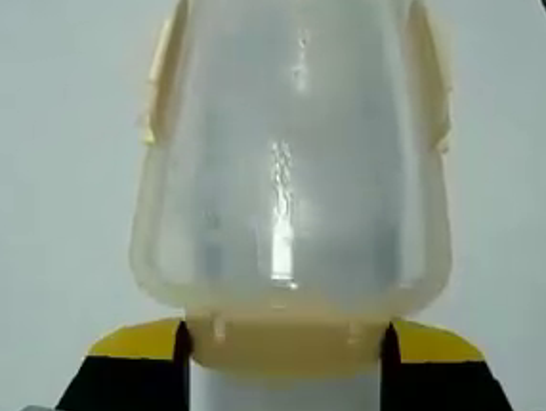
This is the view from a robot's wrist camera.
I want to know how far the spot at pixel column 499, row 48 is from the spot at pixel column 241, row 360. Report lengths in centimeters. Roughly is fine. 29 cm
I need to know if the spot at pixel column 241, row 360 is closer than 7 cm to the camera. no
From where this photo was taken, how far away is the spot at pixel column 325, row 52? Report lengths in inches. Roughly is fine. 7 in
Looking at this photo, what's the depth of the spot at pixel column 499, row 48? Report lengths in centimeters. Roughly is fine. 26 cm
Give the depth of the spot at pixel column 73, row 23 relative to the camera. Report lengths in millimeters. 303 mm
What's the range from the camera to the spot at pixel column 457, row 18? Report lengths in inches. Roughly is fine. 11 in
